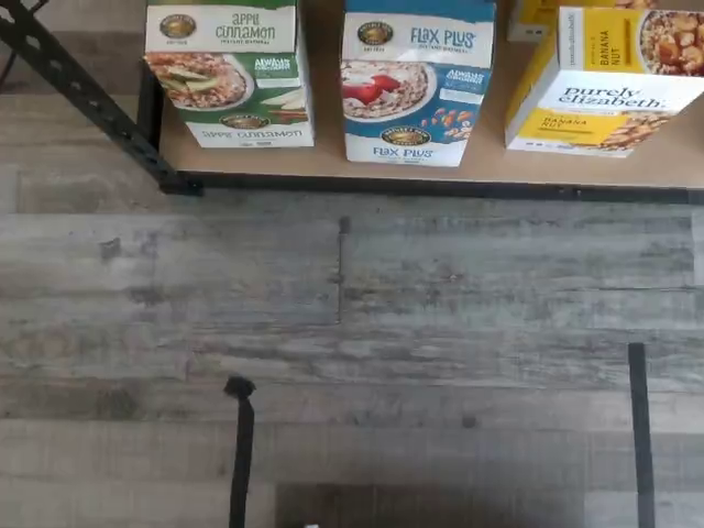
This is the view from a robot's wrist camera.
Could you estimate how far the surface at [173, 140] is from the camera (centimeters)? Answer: That's 74.2 cm.
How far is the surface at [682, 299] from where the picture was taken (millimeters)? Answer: Roughly 786 mm from the viewpoint.
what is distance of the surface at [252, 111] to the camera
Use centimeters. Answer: Close to 63.2 cm.
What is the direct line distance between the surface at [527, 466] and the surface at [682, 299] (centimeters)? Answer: 26.9 cm
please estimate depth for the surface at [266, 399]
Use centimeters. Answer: The camera is 78.0 cm from the surface at [266, 399].
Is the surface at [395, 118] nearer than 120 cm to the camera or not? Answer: Yep
